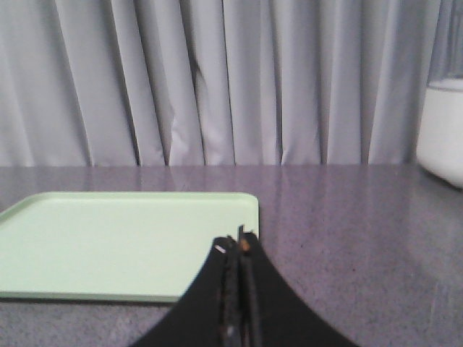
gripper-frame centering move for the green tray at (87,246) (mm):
left: 181, down: 181
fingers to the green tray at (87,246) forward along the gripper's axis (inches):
11.2
